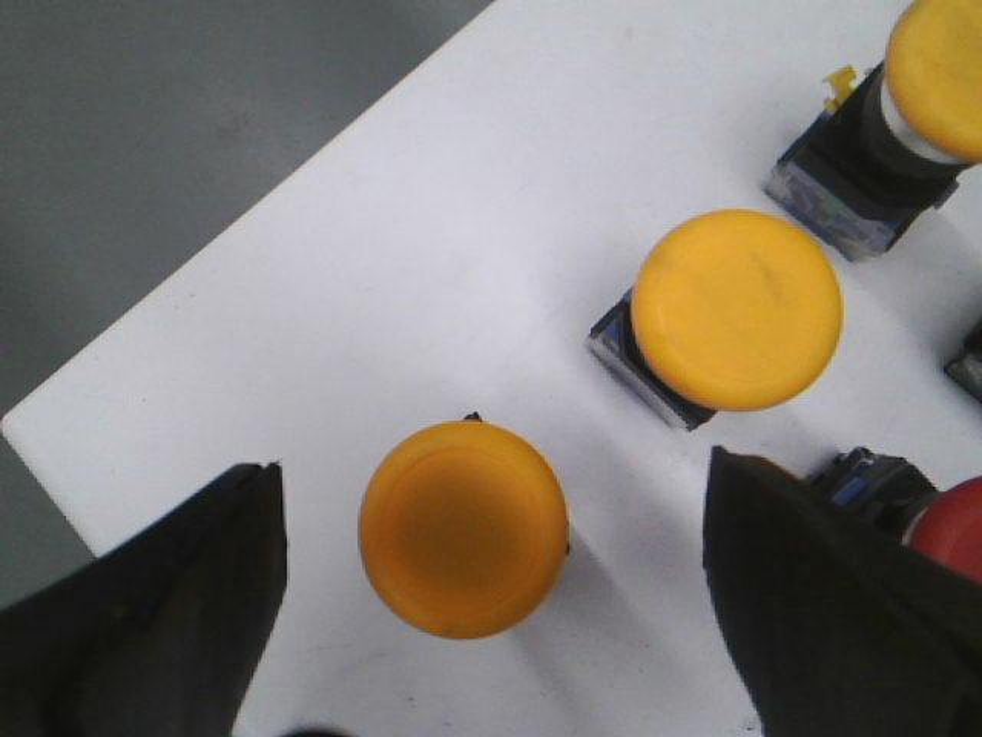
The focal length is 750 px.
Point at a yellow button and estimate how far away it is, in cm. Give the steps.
Position in the image: (734, 300)
Endpoints: (631, 310), (841, 310)
Apparent span = 841 − 631 = 210 px
Real span ≈ 3.8 cm
Depth = focal length × real span / apparent span = 750 × 3.8 / 210 = 13.6 cm
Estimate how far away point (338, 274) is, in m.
0.220
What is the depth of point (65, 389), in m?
0.218
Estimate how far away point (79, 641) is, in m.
0.065
